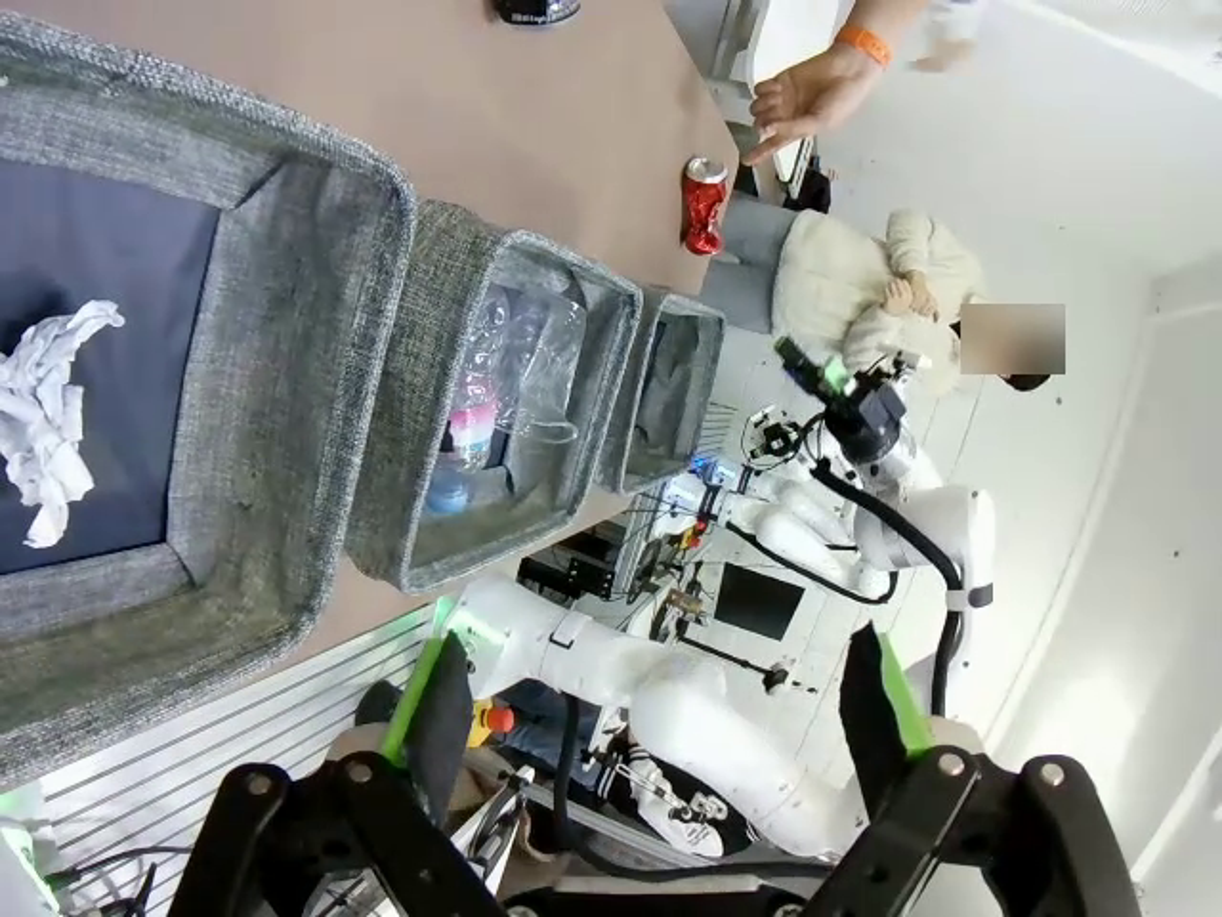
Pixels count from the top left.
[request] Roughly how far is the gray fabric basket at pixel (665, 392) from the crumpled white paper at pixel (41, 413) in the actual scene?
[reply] 810 mm
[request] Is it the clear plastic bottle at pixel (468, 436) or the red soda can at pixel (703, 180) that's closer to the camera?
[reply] the clear plastic bottle
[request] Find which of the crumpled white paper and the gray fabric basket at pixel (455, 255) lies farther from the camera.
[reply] the gray fabric basket
